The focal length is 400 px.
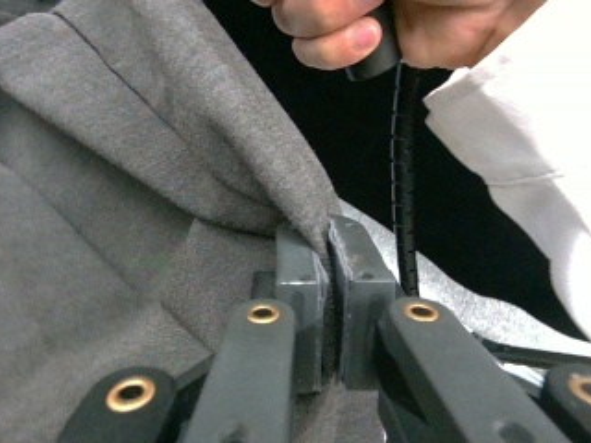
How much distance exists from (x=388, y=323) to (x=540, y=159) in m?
0.116

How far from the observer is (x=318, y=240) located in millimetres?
104

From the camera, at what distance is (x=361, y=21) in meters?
0.149

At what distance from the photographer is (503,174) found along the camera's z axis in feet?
0.566

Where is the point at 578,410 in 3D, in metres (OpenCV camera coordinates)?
(0.037, 0.025, 0.052)

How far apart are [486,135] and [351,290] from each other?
0.379ft

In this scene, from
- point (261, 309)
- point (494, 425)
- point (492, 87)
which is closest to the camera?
point (494, 425)

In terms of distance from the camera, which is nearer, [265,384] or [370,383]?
[265,384]

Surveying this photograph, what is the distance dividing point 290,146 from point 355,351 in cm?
5.9

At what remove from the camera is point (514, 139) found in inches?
6.01

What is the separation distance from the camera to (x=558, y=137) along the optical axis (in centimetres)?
14.4

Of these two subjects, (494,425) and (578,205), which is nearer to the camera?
(494,425)

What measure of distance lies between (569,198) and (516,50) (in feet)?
0.193

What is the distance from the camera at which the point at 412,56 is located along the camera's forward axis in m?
0.160

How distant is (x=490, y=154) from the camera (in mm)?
169

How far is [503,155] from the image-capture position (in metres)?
0.164

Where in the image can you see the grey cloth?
(78, 185)

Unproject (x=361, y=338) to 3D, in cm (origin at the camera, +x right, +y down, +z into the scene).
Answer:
(1.4, 2.4, 8.4)
